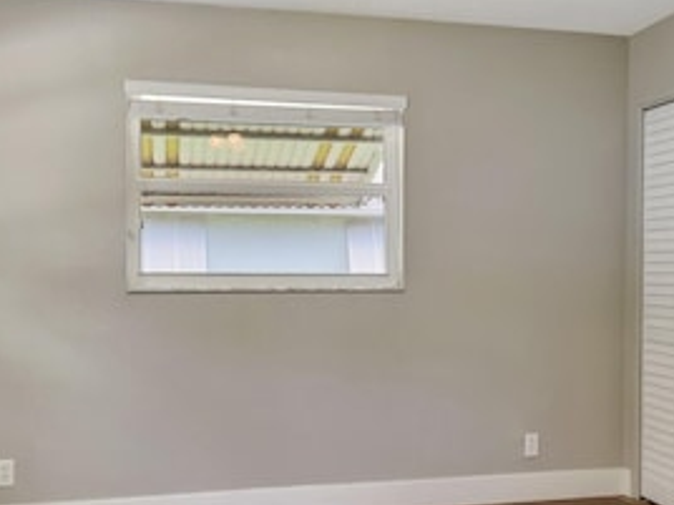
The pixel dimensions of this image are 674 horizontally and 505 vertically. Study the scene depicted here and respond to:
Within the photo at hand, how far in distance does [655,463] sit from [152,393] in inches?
102

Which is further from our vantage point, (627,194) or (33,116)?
(627,194)

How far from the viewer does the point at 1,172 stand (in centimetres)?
321

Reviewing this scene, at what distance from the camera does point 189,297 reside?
3376 mm

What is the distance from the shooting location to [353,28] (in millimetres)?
3624

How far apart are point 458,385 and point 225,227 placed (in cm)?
144

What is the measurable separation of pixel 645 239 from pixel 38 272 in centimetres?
303

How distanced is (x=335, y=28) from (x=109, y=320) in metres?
1.79

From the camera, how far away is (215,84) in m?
3.44

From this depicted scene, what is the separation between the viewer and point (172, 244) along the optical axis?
134 inches

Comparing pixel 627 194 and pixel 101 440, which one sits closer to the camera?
pixel 101 440

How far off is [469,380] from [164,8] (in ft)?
7.71

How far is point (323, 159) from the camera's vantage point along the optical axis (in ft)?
11.8

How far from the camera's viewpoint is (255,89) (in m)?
3.47

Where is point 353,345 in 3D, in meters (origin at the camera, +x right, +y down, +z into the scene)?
(0.08, 0.47, 3.54)

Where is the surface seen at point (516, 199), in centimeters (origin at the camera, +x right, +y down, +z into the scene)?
(94, -26, 378)

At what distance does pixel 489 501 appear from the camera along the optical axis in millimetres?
3635

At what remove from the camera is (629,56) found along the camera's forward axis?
393 cm

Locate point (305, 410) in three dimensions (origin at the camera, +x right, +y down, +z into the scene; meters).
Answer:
(-0.16, 0.79, 3.47)

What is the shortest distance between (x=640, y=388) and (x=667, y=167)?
116cm
